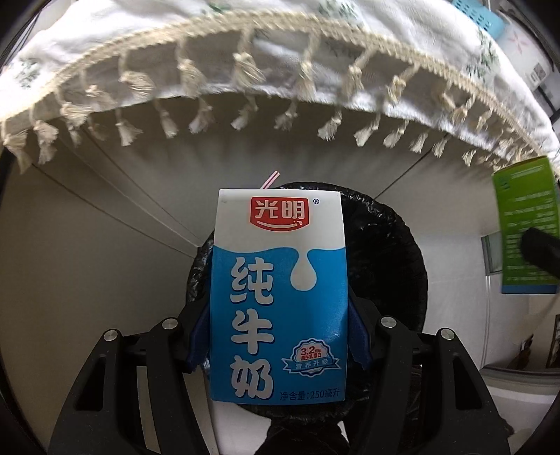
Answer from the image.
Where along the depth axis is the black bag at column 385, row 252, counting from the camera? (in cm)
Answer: 27.4
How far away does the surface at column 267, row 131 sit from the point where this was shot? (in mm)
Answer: 191
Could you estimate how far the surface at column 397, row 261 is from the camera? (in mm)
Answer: 259
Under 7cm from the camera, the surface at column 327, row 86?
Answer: No
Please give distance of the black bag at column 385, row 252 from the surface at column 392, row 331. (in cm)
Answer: 23.1
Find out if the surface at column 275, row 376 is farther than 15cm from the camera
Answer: No
